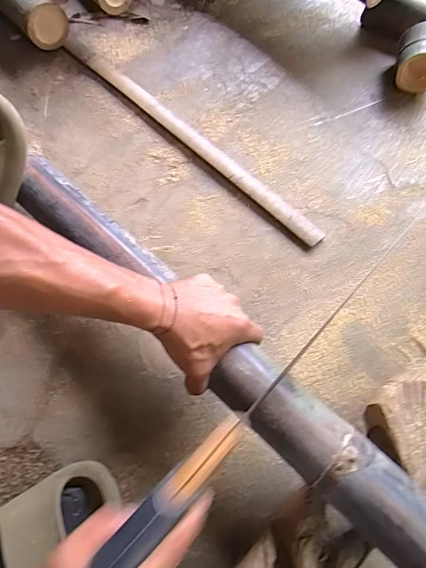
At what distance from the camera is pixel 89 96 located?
626 millimetres

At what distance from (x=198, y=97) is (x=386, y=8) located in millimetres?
346

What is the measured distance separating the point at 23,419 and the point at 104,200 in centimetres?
31.5

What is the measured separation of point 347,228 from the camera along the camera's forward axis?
0.523m

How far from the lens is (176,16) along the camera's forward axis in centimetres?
70.0

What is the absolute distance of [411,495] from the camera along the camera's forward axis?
0.318m

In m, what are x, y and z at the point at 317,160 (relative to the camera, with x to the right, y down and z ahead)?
(0.159, -0.188, 0.563)

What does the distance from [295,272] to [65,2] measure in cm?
65.1

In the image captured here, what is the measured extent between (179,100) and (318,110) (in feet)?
0.748

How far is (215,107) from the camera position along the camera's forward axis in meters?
0.606

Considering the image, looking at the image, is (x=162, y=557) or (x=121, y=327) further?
(x=121, y=327)

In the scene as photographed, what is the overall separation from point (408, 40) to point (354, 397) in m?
0.531

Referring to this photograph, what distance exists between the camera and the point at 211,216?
0.543 metres

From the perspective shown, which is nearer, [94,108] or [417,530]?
[417,530]

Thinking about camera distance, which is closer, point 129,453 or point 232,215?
point 129,453

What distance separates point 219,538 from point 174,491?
0.622 ft

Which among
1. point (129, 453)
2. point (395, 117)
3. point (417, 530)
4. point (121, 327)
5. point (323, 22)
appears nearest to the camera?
point (417, 530)

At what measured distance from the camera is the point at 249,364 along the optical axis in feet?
1.192

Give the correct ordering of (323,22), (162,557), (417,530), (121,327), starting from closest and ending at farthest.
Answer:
(162,557), (417,530), (121,327), (323,22)

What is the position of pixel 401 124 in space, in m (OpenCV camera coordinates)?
(0.293, -0.248, 0.572)

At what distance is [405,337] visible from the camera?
471 mm

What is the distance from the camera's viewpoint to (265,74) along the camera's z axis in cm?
62.3

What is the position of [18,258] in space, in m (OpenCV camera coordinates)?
(-0.130, -0.017, 0.250)
